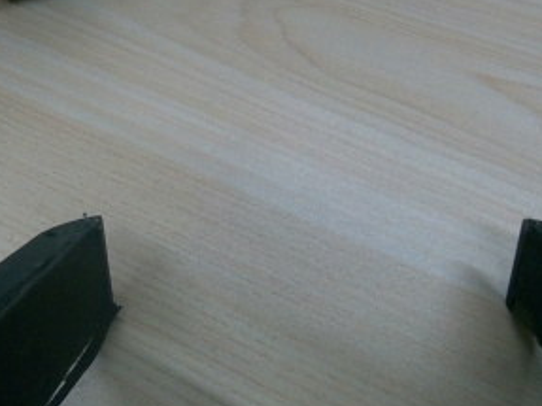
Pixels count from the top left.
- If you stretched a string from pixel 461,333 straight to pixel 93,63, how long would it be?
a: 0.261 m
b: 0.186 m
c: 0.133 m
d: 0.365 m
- c: 0.133 m
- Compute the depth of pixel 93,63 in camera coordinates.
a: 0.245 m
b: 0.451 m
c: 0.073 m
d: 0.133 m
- d: 0.133 m
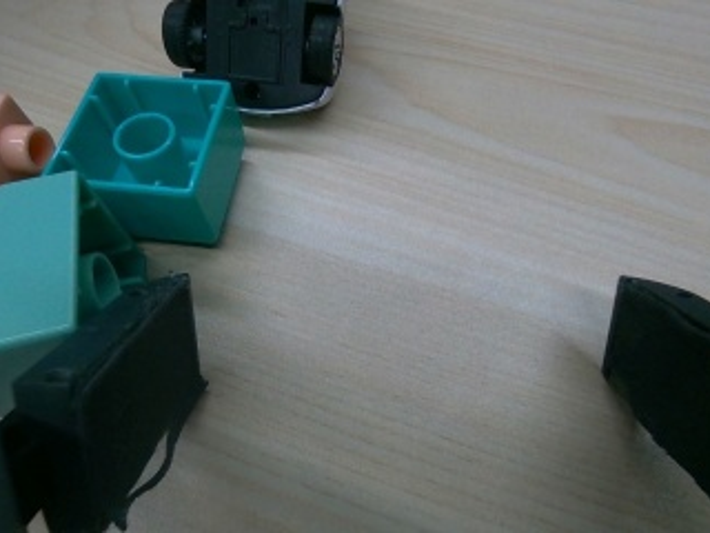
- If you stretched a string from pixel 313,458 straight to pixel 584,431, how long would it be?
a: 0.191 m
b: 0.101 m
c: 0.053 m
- c: 0.053 m
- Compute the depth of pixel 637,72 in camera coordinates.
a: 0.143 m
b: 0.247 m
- a: 0.143 m
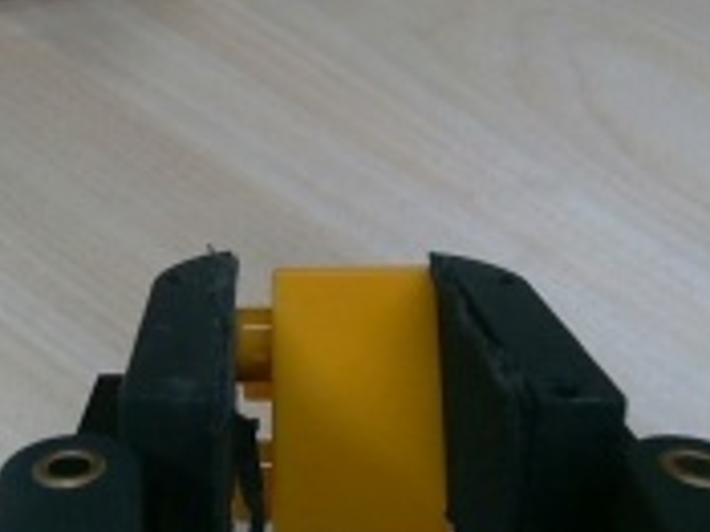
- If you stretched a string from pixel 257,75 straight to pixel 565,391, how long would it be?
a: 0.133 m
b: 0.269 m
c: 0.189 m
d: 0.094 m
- a: 0.133 m
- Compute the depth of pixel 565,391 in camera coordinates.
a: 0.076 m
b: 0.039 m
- a: 0.076 m
